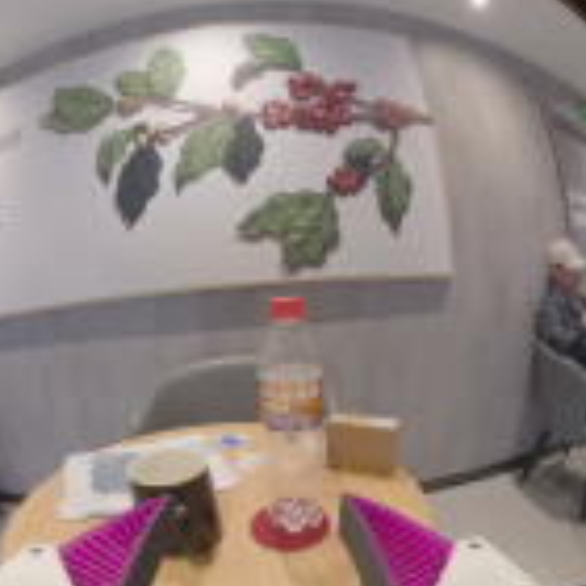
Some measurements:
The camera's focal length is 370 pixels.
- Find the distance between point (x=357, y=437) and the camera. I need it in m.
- 0.470 m.
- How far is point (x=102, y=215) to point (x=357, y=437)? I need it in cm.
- 127.3 cm.
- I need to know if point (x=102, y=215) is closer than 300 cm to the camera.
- Yep.
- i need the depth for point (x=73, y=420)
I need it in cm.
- 135.1 cm.
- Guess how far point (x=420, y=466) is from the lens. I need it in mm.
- 1526 mm.
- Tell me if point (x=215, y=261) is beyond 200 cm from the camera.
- Nope.
